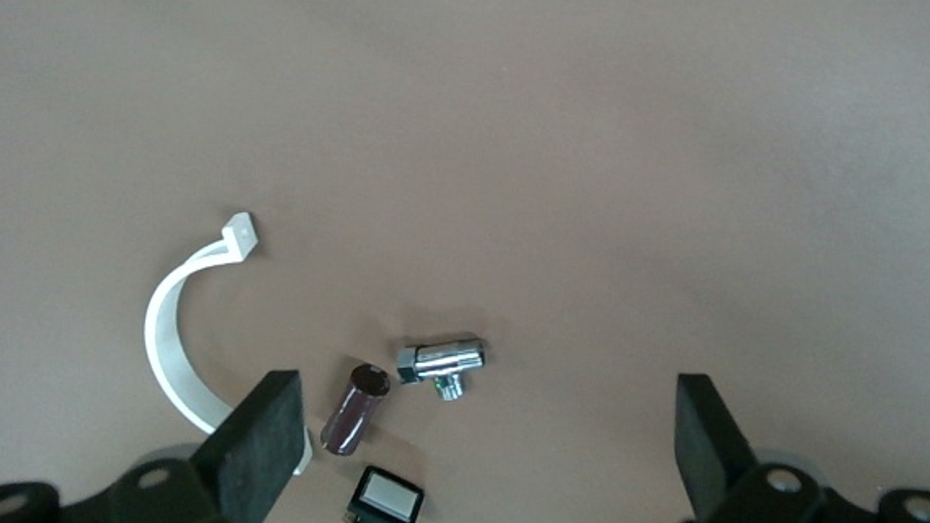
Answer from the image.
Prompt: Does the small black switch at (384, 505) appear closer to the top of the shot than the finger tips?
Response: No

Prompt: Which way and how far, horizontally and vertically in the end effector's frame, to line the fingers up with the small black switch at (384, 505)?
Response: 95 millimeters to the left / 211 millimeters down

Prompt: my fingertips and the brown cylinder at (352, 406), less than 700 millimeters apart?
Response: Yes

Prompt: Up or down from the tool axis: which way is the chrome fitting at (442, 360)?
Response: Down

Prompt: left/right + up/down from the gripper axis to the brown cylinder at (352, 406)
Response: 112 millimeters to the left / 126 millimeters down

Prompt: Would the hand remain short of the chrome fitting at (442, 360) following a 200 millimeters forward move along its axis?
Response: Yes

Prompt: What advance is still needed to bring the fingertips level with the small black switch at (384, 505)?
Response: 280 millimeters

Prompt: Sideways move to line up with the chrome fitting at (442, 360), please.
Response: 49 millimeters to the left

